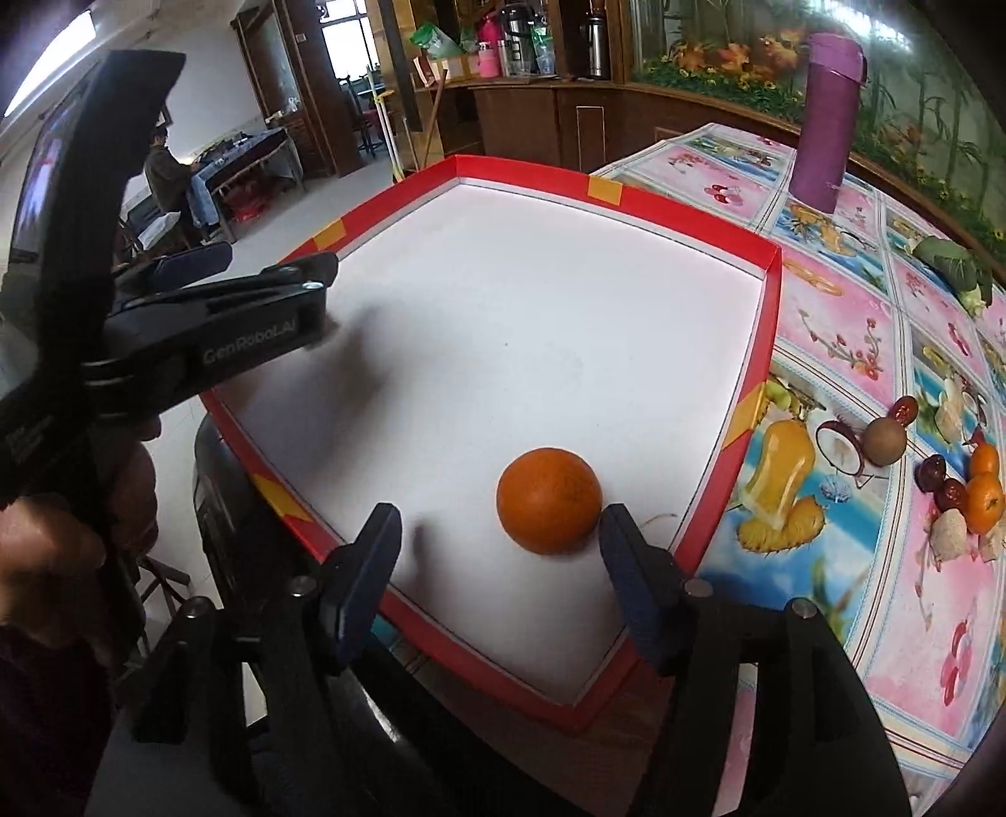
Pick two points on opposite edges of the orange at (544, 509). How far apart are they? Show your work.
Real size ~ 3.4 cm
Opposite edges: (530, 552), (565, 450)
Apparent size = sqrt((565 - 530)**2 + (552 - 450)**2) = 108 px
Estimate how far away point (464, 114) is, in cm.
156.9
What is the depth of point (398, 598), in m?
0.109
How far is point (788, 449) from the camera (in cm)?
13.6
